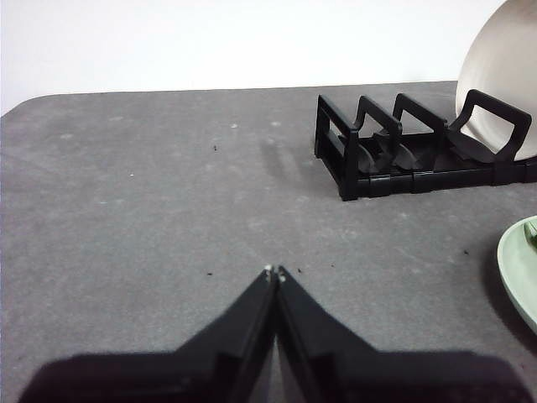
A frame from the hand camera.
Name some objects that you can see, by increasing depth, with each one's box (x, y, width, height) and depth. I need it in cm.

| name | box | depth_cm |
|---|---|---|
| light green plate | [498, 216, 39, 117] | 31.2 |
| black dish rack | [315, 89, 222, 112] | 43.0 |
| white plate | [456, 0, 81, 160] | 48.0 |

